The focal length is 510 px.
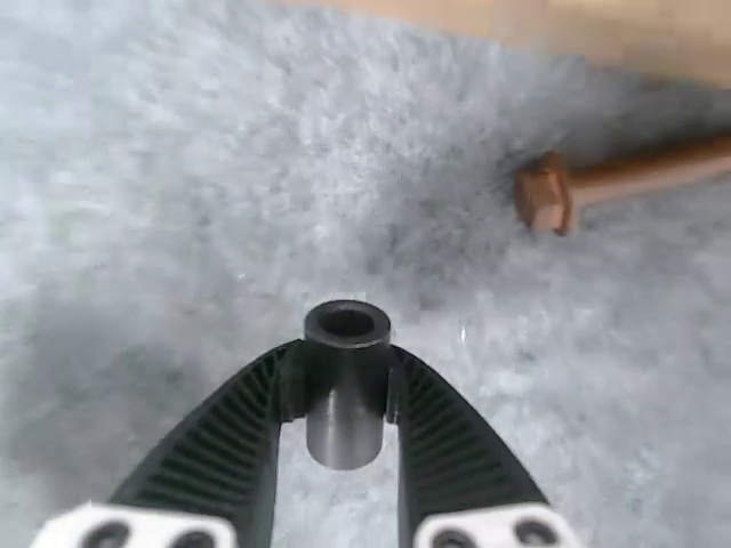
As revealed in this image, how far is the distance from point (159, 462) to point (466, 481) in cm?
5.1

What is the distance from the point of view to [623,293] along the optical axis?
0.14 metres

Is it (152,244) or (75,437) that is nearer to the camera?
(152,244)

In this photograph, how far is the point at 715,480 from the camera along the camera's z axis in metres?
0.17

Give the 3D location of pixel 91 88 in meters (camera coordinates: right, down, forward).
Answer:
(-0.069, -0.045, 0.125)

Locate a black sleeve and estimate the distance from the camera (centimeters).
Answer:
(345,432), 11.4 centimeters

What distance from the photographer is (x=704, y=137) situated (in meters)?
0.12

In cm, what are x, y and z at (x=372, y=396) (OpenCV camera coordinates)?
(-0.1, 2.7, 11.4)

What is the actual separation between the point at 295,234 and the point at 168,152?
0.04m

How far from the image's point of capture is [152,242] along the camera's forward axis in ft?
0.47

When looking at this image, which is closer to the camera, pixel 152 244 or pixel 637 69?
pixel 637 69

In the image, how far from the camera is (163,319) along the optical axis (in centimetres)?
15.3

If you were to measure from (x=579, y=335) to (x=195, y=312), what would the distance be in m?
0.11

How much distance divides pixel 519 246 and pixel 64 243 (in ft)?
0.41

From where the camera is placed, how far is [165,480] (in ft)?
0.27

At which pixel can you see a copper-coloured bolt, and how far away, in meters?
(617, 182), 0.118 meters

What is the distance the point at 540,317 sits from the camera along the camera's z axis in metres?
0.15

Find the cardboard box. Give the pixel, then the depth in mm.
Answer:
[594,27], 115 mm

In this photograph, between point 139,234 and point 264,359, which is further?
point 139,234

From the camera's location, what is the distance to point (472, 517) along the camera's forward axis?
7.7cm
